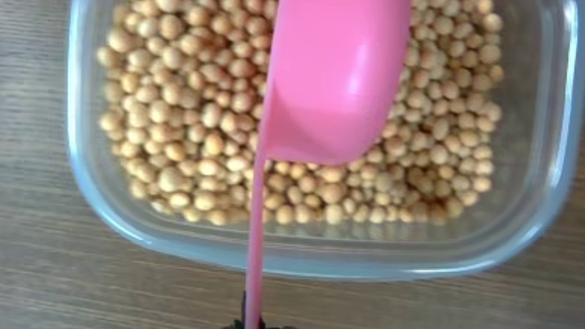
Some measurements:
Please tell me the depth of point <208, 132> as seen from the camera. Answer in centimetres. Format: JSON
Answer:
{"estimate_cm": 16.5}
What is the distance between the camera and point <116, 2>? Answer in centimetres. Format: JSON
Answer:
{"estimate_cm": 15.5}
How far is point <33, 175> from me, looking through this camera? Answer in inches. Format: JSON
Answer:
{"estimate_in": 9.0}
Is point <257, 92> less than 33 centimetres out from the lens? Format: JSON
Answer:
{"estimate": true}
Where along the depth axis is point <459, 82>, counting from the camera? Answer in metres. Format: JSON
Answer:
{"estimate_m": 0.185}
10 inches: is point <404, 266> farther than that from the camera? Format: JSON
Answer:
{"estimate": false}
